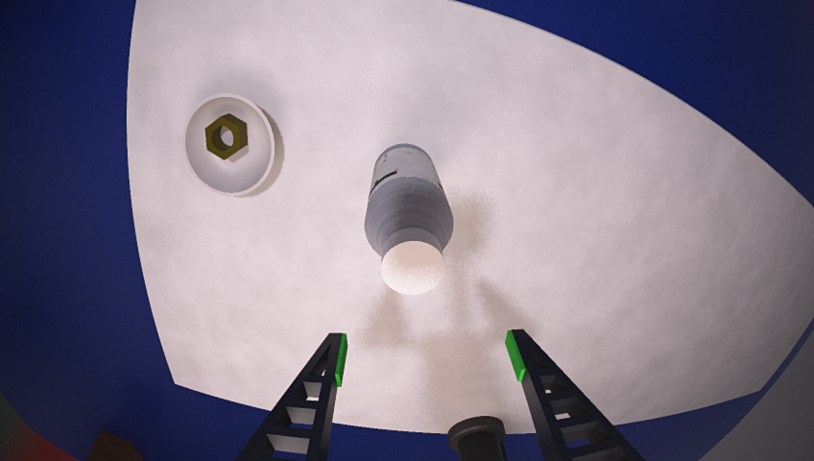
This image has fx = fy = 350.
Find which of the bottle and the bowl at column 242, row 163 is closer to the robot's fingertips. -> The bottle
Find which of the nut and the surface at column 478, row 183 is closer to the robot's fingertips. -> The surface at column 478, row 183
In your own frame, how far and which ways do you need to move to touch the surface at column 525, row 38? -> 9.1 centimeters right / 13.0 centimeters up / 18.5 centimeters forward
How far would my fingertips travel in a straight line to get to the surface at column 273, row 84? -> 23.3 centimeters
